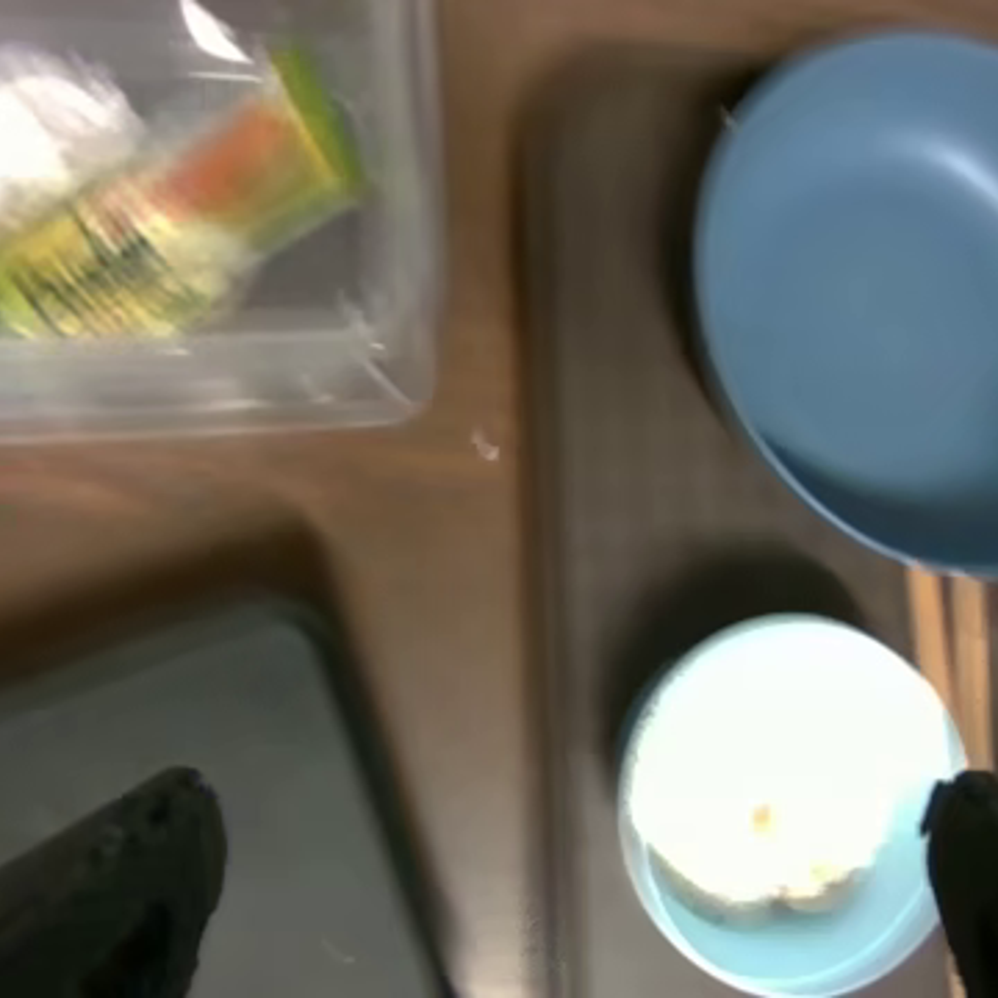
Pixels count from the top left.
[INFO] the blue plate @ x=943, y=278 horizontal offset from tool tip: 0.16 m to the right
